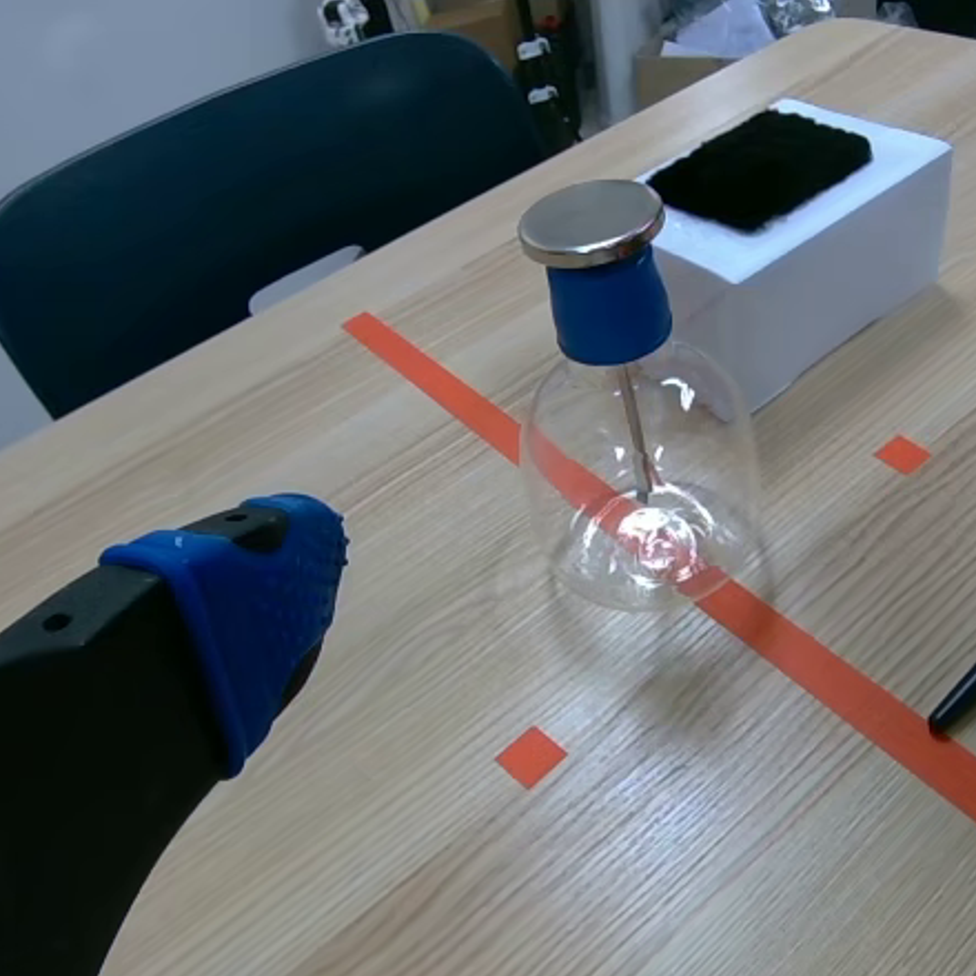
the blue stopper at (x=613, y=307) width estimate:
0.037 m
